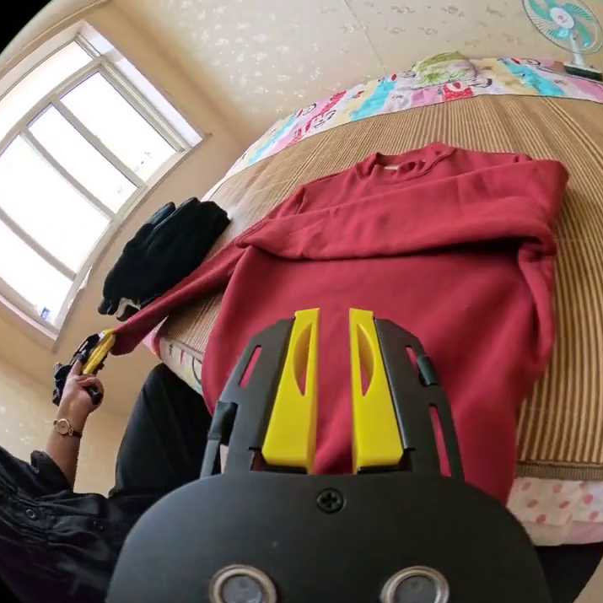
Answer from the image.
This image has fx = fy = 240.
depth order point (193, 419) vs the black garment at (165, 248) - farther: the black garment at (165, 248)
farther one between point (205, 189) and point (173, 277): point (205, 189)
point (393, 363)-point (425, 123) closer to camera: point (393, 363)
